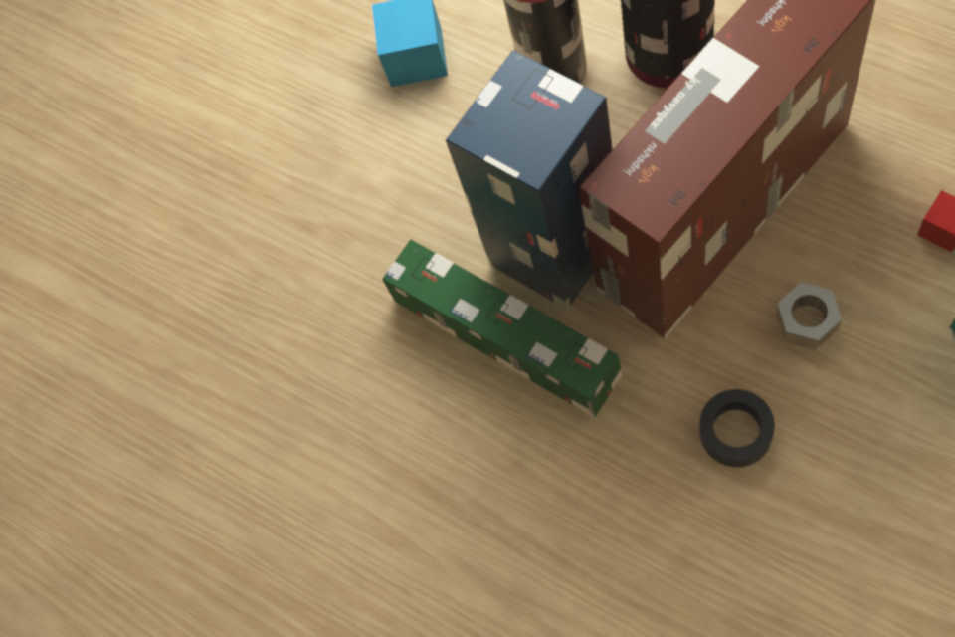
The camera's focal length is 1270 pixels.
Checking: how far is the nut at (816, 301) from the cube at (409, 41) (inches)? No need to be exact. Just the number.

14

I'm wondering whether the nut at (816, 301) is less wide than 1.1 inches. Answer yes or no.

No

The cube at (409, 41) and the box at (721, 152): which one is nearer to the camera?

box

